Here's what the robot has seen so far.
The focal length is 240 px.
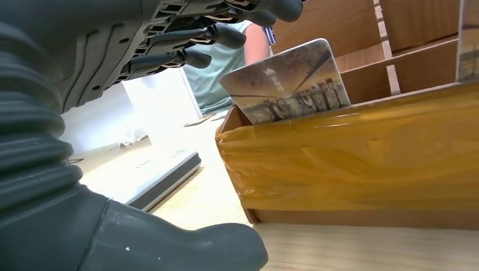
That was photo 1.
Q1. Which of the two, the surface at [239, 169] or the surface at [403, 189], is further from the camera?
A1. the surface at [239, 169]

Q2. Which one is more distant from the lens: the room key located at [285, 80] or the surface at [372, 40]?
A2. the surface at [372, 40]

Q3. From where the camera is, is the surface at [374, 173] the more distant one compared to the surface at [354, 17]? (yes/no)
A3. no

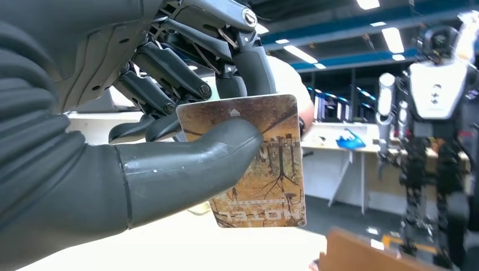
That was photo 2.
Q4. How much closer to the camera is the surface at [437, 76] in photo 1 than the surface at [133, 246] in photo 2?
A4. 0.300 metres

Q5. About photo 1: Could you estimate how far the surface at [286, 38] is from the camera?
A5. 0.244 metres

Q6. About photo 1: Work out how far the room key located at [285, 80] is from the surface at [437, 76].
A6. 0.074 metres

